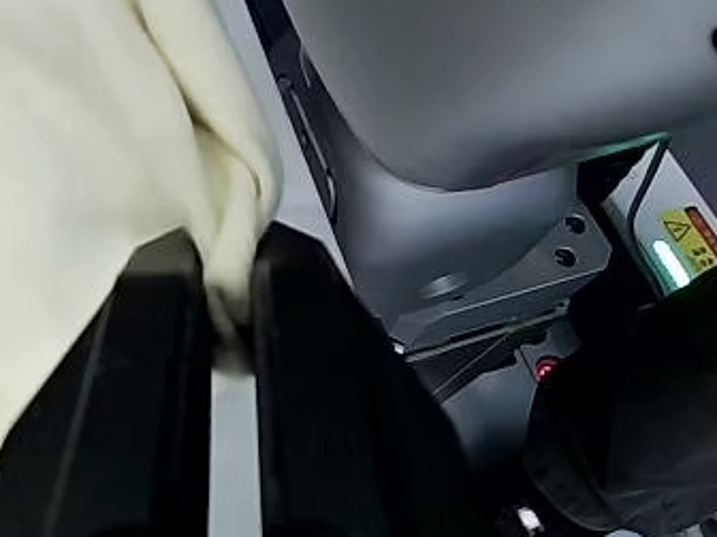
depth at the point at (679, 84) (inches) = 4.2
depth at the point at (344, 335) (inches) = 2.7
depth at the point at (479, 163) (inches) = 5.1
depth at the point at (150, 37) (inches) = 4.1
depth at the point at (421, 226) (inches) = 8.8
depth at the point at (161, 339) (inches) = 2.6
